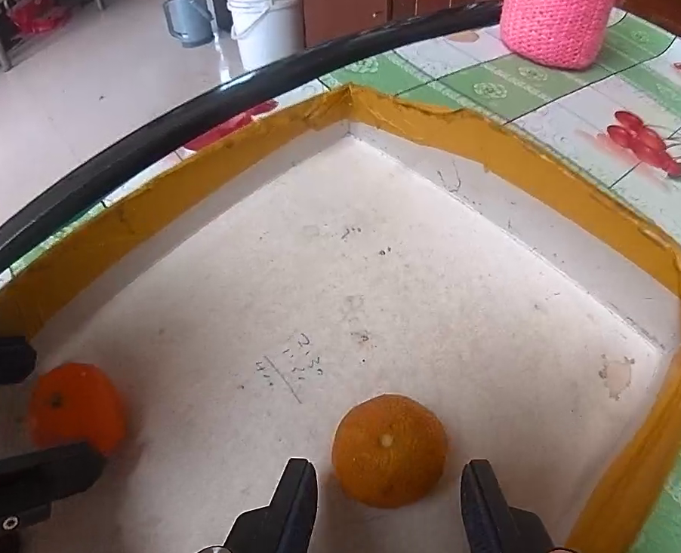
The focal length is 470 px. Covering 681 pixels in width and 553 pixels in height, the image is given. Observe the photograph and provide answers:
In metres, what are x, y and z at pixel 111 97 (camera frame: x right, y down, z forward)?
(-1.028, -0.833, 1.800)

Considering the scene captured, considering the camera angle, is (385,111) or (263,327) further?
(385,111)

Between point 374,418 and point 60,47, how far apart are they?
10.999 feet

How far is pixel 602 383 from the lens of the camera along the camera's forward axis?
5.68 inches

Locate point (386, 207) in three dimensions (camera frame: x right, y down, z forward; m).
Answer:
(0.019, -0.030, 0.197)

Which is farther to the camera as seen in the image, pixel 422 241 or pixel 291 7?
pixel 291 7

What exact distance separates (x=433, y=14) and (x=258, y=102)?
0.17 m

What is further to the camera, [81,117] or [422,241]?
[81,117]

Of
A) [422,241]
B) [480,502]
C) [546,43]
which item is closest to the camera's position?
[480,502]

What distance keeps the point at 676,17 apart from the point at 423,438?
1.14 m

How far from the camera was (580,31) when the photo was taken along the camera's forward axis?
25.6cm

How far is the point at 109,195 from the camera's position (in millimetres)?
221

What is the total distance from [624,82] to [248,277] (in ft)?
1.01

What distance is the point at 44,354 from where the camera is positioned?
0.522ft

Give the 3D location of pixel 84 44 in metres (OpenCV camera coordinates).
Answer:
(-1.592, -1.495, 2.312)

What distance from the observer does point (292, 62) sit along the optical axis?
27.4 centimetres

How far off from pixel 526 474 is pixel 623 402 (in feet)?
0.16

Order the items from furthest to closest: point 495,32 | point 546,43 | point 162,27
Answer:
point 162,27, point 495,32, point 546,43

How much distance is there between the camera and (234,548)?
0.08 metres

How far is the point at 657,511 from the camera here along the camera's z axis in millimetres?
116

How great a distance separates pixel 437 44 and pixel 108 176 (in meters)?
0.23

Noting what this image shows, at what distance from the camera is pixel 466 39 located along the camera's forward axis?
307 millimetres

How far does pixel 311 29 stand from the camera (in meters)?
1.53
